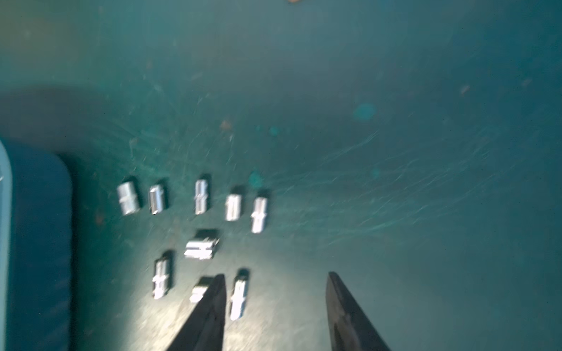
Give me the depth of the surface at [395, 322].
approximately 21.1cm
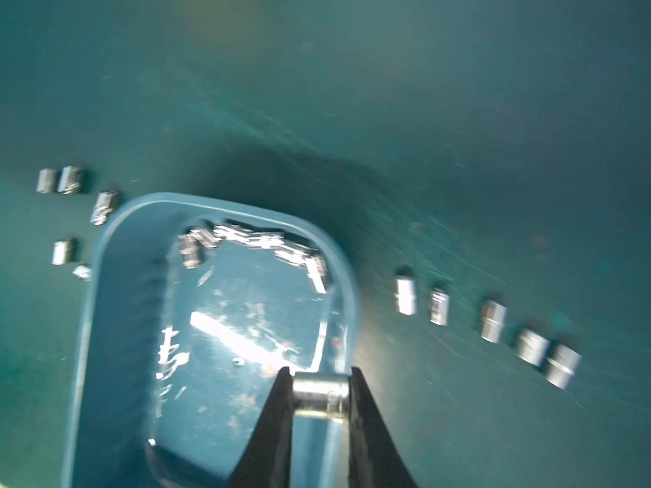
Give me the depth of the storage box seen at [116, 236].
approximately 16.2cm
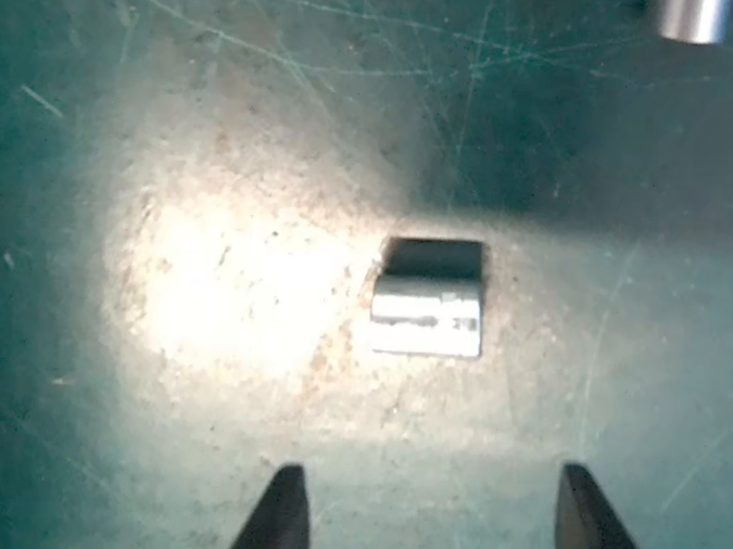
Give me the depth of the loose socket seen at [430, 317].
approximately 12.8cm
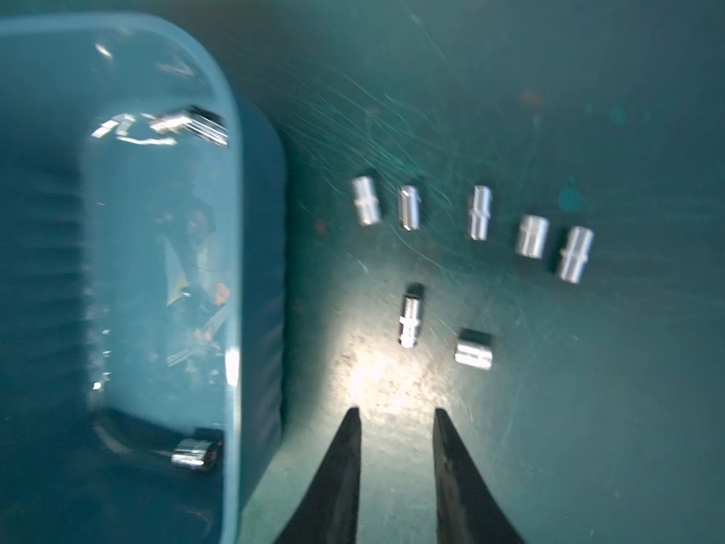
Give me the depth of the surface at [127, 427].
approximately 23.1cm
